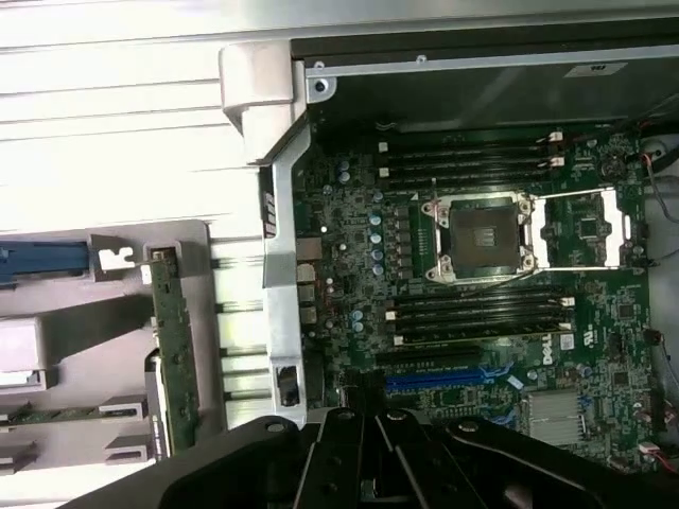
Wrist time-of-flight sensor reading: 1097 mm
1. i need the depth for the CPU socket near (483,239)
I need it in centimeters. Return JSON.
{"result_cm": 35}
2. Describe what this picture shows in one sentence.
A black robot gripper is above a computer chassis with a green motherboard inside, next to a grey tray holding a green circuit board and other parts.
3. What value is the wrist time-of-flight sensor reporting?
The wrist time-of-flight sensor reads 1097 mm.
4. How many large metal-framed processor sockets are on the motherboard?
Just one
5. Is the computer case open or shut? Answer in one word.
Open
